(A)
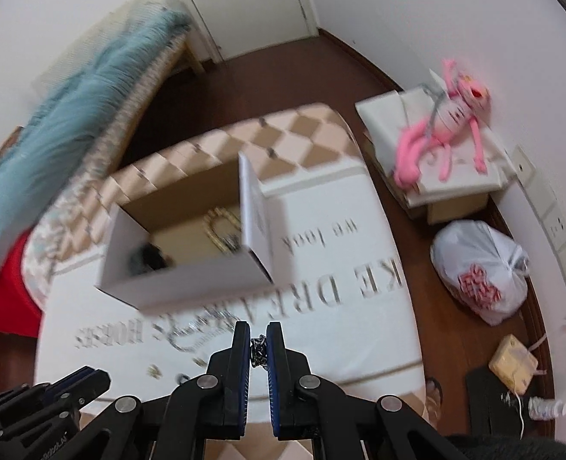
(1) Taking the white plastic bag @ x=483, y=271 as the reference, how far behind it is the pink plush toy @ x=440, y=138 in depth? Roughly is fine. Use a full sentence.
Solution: Relative to the camera, the pink plush toy @ x=440, y=138 is deeper than the white plastic bag @ x=483, y=271 by 17 centimeters.
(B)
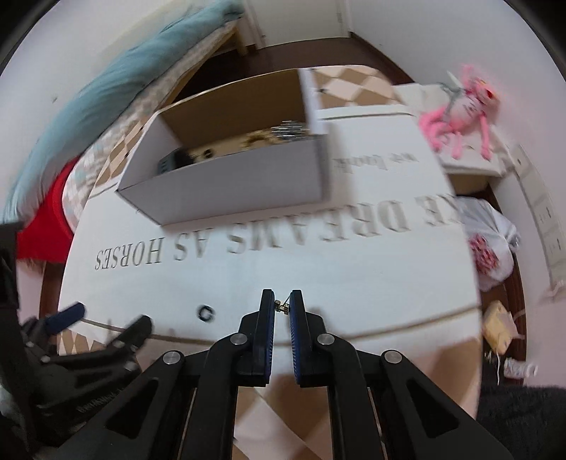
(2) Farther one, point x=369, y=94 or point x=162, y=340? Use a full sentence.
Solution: Looking at point x=369, y=94 and point x=162, y=340, the one further back is point x=369, y=94.
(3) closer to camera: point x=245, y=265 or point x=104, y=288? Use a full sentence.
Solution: Of point x=245, y=265 and point x=104, y=288, the camera is closer to point x=245, y=265.
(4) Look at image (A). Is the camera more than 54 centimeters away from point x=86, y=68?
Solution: yep
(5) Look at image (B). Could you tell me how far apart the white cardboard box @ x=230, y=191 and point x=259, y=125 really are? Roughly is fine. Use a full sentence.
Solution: The Euclidean distance from the white cardboard box @ x=230, y=191 to point x=259, y=125 measures 12 centimeters.
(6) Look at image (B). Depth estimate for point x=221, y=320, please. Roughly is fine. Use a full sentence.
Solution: Point x=221, y=320 sits 16 centimeters from the camera.
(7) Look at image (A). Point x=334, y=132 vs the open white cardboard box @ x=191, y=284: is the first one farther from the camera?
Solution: yep
